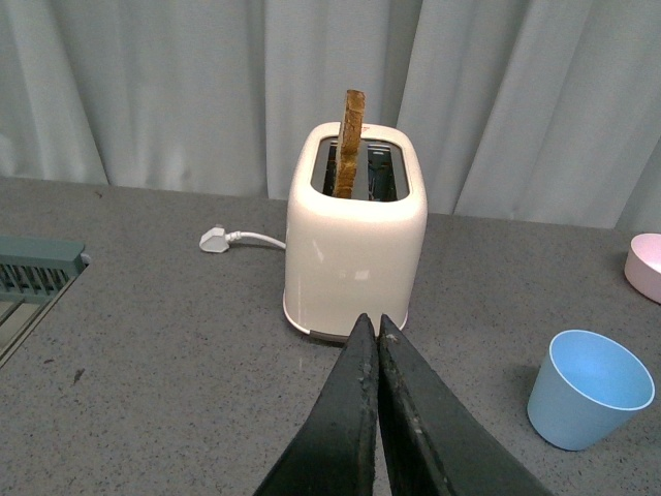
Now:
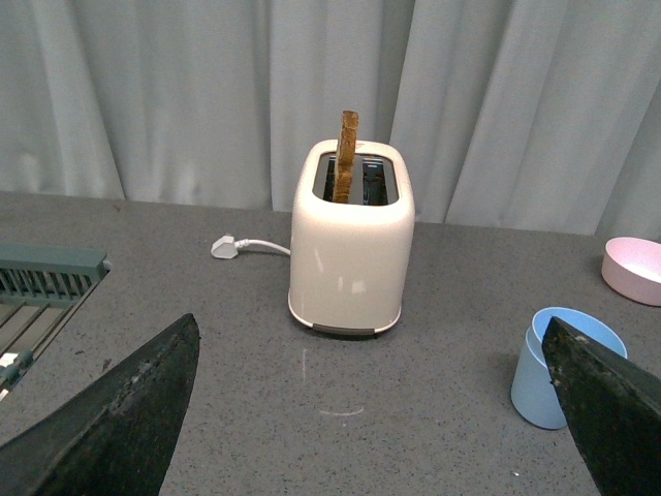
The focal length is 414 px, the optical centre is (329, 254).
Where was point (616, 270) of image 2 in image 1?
[641, 269]
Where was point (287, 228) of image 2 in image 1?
[283, 220]
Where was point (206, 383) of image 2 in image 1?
[189, 399]
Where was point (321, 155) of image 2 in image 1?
[321, 140]
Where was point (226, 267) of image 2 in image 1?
[216, 262]
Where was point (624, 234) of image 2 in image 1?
[648, 228]
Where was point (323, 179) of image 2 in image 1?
[323, 168]
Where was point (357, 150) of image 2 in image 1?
[363, 135]
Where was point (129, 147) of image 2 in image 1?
[111, 127]
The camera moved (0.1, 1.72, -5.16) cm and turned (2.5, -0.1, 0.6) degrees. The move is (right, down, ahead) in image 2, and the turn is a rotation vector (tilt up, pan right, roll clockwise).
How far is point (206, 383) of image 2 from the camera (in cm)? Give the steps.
Match in image 1: (189, 399)
Lens distortion: small
With the camera's turn undone = (189, 399) rotated by (-2.5, 0.1, -0.6) degrees = (189, 421)
Disparity in y = 421 - 383 = 38 px
Pixels from centre = 421 - 254 = 167 px
Depth = (focal length × move down - pixels from centre × move ahead) / disparity = (414 × 1.72 - 167 × (-5.16)) / 38 = (712.08 - (-861.72)) / 38 = 1573.8 / 38 = 41.4 cm
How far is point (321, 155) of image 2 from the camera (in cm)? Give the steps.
Match in image 1: (321, 140)
Lens distortion: small
With the camera's turn undone = (321, 140) rotated by (-2.5, 0.1, -0.6) degrees = (321, 159)
Disparity in y = 159 - 155 = 4 px, too small to triangulate
Depth ≈ 50.4 cm
